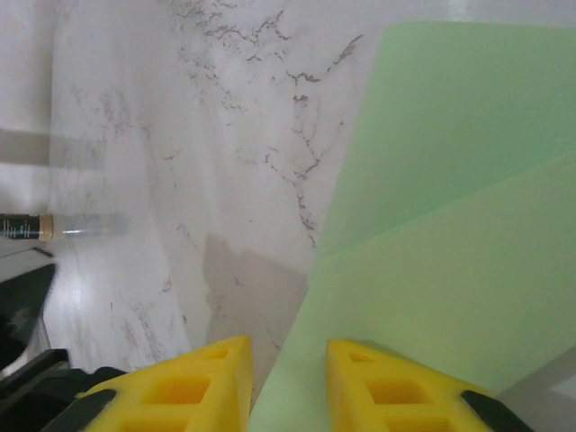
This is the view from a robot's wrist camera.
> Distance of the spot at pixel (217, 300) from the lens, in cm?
Estimated at 15.6cm.
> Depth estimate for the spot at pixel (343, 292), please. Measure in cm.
Looks like 9.4cm.
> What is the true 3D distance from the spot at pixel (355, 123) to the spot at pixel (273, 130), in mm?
Around 37mm.
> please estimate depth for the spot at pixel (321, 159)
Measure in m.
The depth is 0.108m.
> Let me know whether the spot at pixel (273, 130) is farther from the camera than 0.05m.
yes
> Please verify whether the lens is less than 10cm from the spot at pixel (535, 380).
yes
